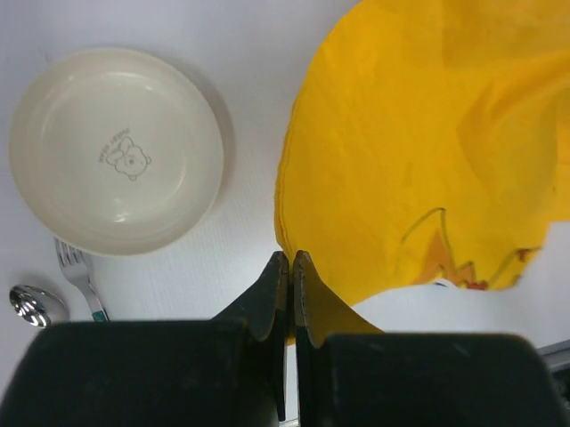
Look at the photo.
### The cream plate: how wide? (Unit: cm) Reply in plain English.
Around 19.7 cm across.

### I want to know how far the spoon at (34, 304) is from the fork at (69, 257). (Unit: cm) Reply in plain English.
Roughly 5.4 cm in a straight line.

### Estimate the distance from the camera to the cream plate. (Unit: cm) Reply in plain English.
About 35.3 cm.

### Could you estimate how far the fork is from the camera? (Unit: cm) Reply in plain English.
About 36.1 cm.

